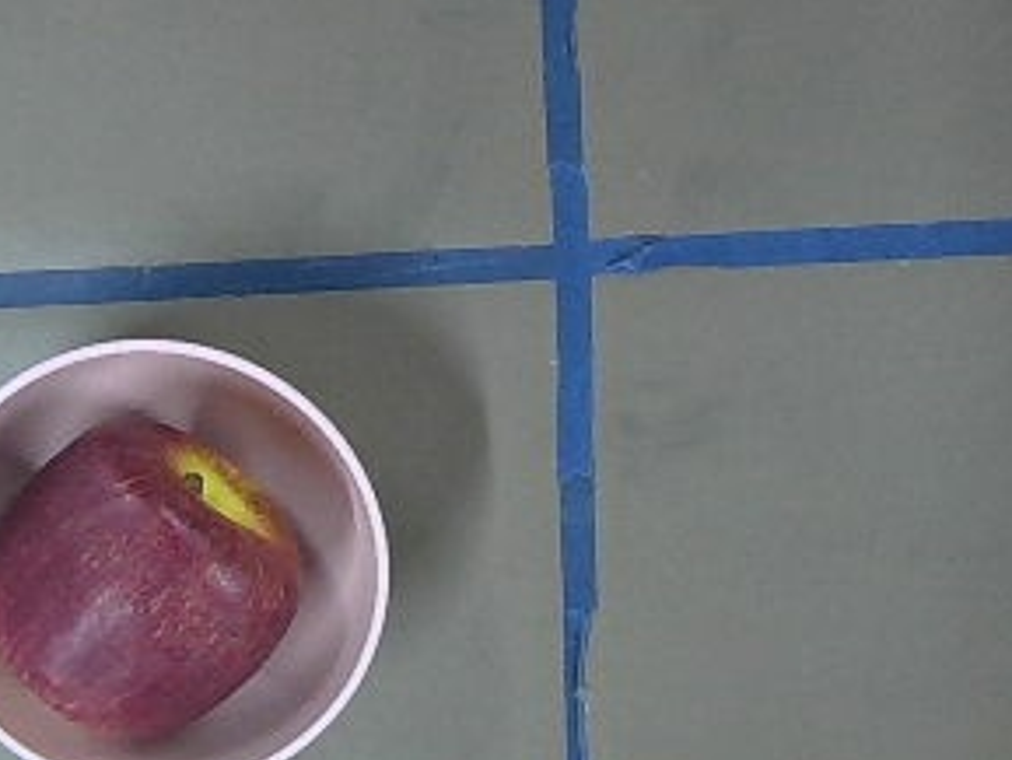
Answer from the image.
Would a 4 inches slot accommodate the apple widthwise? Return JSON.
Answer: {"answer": true}
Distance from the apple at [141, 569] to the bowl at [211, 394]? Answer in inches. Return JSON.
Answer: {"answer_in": 2.1}
